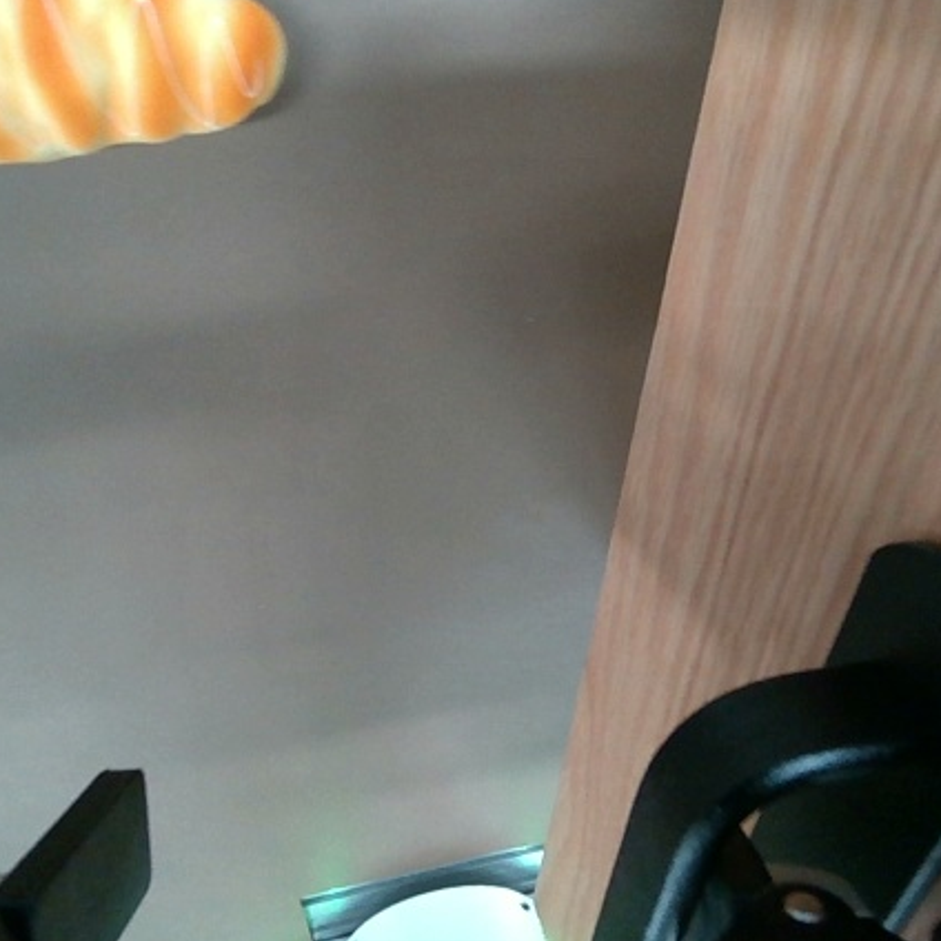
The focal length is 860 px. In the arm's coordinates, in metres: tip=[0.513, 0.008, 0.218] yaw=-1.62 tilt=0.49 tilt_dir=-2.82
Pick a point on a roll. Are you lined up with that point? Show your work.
Roll: pixel (43, 45)
Going straight down, the gripper lands at: (316, 278)
Gap right in the image: about -0.071 m
Gap up in the image: about 0.094 m
Image right, in the arm's axes = (cos(yaw), sin(yaw)) = (cos(-1.62), sin(-1.62)) = (-0.049, -0.999)
Image up, in the arm's axes = (-sin(yaw), cos(yaw)) = (0.999, -0.049)
Move = gap right * image right + gap up * image up = -0.071 * (-0.049, -0.999) + 0.094 * (0.999, -0.049) = (0.097, 0.066) m
New position = tip + move = (0.513, 0.008) + (0.097, 0.066) = (0.610, 0.074) m
Length of the move = sqrt(0.097^2 + 0.066^2) = 0.117 m
Lined up (within 0.02 m)? 0.117 >= 0.02, so no
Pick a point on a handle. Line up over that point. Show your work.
Handle: pixel (842, 751)
Going straight down, the gripper lands at: (316, 278)
Gap right in the image: about 0.056 m
Gap up in the image: about 0.038 m (measured in the arm's xy plane; from this camera angle, the point appears below the landing spot)
Image right, in the arm's axes = (cos(yaw), sin(yaw)) = (cos(-1.62), sin(-1.62)) = (-0.049, -0.999)
Image up, in the arm's axes = (-sin(yaw), cos(yaw)) = (0.999, -0.049)
Move = gap right * image right + gap up * image up = 0.056 * (-0.049, -0.999) + 0.038 * (0.999, -0.049) = (0.035, -0.058) m
New position = tip + move = (0.513, 0.008) + (0.035, -0.058) = (0.548, -0.050) m
Length of the move = sqrt(0.035^2 + (-0.058)^2) = 0.068 m
Lined up before moving (within 0.02 m)? 0.068 >= 0.02, so no
